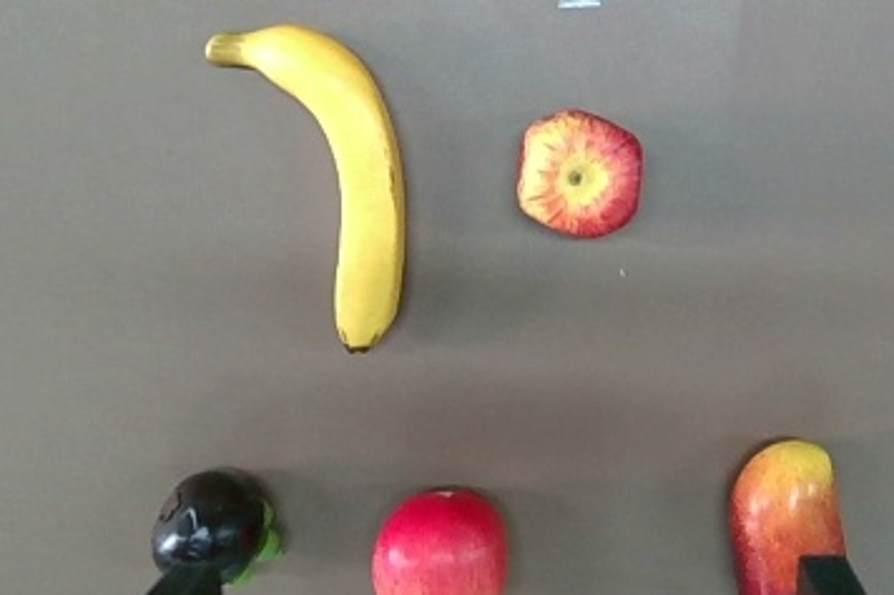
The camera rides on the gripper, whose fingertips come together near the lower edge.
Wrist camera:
I need to center on the banana. Shift left or right?
Answer:
Left
I need to center on the apple at <578, 189>. Shift left or right?
Answer:
Right
Please estimate how far the banana lies ahead of the gripper tips along its pointing axis.
Answer:
About 36.4 cm
What forward advance puts the fingertips level with the apple at <578, 189>?
Answer:
About 34.1 cm
